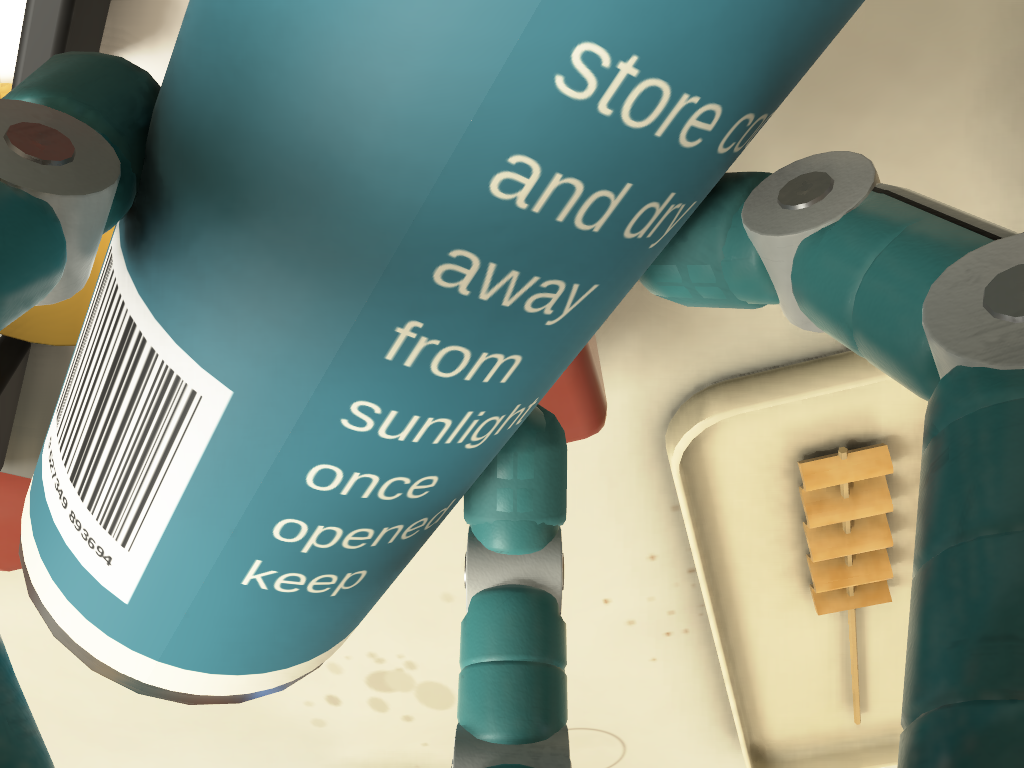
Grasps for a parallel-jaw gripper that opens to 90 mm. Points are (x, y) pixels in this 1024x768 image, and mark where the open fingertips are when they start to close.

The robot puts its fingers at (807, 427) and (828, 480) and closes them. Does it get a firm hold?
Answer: No

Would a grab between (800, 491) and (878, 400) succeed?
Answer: No

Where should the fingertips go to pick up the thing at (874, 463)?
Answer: [[773, 465], [903, 439]]

